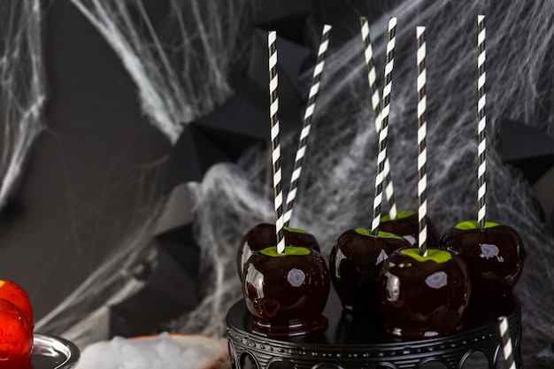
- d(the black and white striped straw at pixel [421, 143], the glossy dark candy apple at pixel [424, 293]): 11.9 centimeters.
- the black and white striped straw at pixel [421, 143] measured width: 0.6 centimeters.
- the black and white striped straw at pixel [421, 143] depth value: 94.0 centimeters.
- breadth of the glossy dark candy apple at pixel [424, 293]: 7.1 centimeters.
